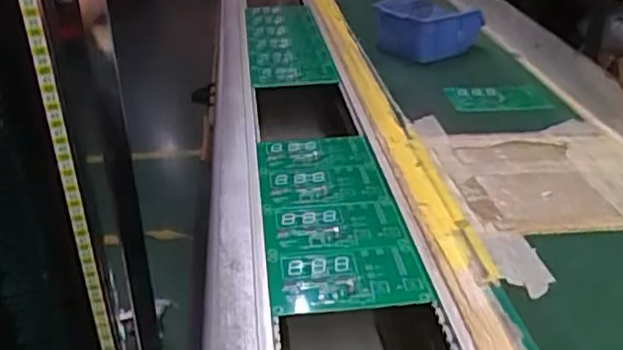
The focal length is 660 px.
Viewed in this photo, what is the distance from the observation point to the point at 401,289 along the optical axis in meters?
0.52

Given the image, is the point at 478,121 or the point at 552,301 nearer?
the point at 552,301

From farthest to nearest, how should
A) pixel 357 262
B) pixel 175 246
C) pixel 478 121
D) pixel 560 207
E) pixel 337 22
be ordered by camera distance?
1. pixel 175 246
2. pixel 337 22
3. pixel 478 121
4. pixel 560 207
5. pixel 357 262

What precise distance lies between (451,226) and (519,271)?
0.07 metres

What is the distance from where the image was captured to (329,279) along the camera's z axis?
1.725 ft

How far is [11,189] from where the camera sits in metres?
0.97

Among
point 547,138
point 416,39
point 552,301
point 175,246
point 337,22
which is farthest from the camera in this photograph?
point 175,246

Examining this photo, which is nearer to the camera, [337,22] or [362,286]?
[362,286]

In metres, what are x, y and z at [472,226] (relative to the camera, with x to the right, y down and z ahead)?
(0.140, 0.045, 0.577)

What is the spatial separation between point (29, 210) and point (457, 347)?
73.9cm

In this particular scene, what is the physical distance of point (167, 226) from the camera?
6.833ft

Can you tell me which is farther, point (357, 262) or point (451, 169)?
point (451, 169)

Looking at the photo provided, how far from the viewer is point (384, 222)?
1.995 feet

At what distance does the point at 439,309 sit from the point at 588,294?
0.11 metres

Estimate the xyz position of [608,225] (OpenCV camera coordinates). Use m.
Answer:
(0.263, 0.045, 0.588)

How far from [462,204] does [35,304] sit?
0.74 m

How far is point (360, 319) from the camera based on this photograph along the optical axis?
2.013 feet

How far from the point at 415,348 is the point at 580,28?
209.1 cm

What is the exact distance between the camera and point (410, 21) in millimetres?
1005

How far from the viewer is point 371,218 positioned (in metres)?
0.61

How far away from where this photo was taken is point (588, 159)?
27.56 inches

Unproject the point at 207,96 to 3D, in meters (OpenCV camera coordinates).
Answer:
(-0.272, -0.205, 1.732)

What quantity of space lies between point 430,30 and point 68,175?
21.86 inches
